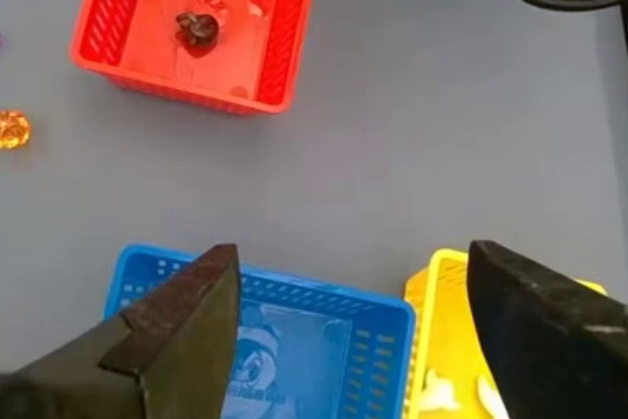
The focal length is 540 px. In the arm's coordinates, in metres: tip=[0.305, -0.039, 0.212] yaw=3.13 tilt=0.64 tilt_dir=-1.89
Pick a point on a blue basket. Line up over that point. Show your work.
Blue basket: pixel (254, 333)
Spot straight below the gripper: (237, 302)
Error right in the picture ~ 0.010 m
Error up in the picture ~ -0.018 m
Picture right, in the arm's axes = (cos(yaw), sin(yaw)) = (cos(3.13), sin(3.13)) = (-1.000, 0.012)
Picture up, in the arm's axes = (-sin(yaw), cos(yaw)) = (-0.012, -1.000)
Move = error right * picture right + error up * picture up = 0.010 * (-1.000, 0.012) + (-0.018) * (-0.012, -1.000) = (-0.010, 0.018) m
Goal = tip + move = (0.305, -0.039) + (-0.010, 0.018) = (0.295, -0.021) m
Length of the move = sqrt((-0.010)**2 + 0.018**2) = 0.021 m
Lined up already (within 0.02 m)? 0.021 >= 0.02, so no
